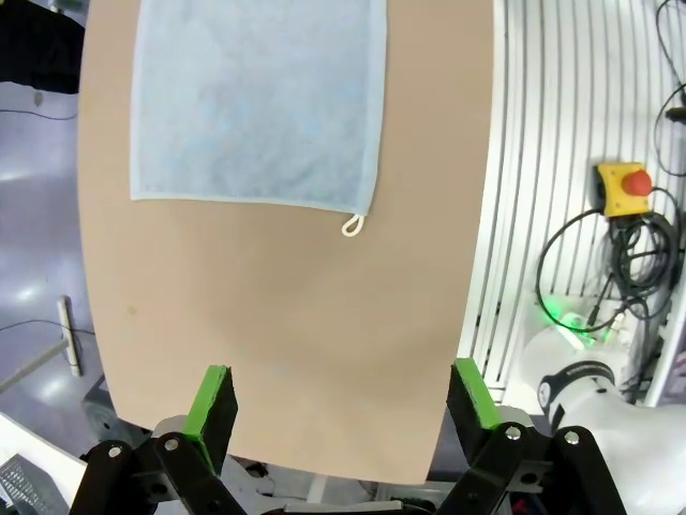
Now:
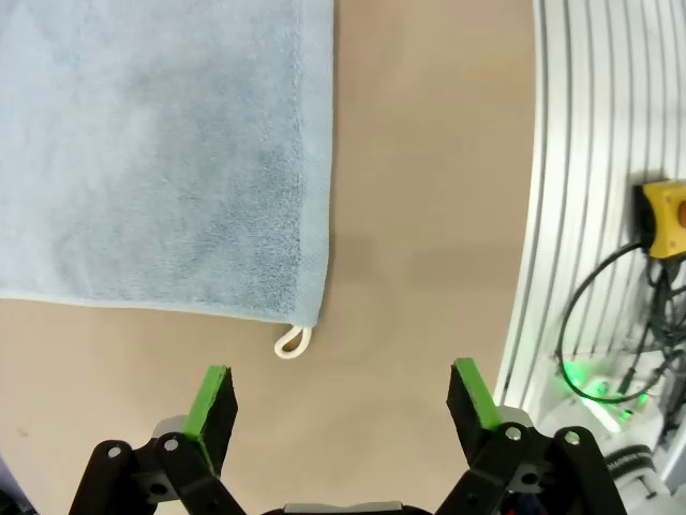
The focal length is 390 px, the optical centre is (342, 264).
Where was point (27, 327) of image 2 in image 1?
[173, 219]
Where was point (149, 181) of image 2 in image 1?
[283, 131]
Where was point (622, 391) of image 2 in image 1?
[589, 324]
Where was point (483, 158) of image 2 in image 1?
[460, 129]
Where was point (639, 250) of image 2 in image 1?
[599, 214]
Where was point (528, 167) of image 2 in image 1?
[485, 135]
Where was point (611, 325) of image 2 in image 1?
[581, 274]
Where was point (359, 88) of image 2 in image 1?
[397, 92]
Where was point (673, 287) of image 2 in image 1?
[634, 249]
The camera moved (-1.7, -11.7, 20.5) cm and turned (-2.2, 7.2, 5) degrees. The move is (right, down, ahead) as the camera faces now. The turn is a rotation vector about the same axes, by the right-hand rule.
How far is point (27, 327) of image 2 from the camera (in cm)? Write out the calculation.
In image 1: (173, 219)
Lens distortion: too large to triangulate
Depth by eye ≈ 26.8 cm
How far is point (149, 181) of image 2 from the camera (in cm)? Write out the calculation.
In image 1: (283, 131)
Lens distortion: too large to triangulate
Depth by eye ≈ 22.7 cm
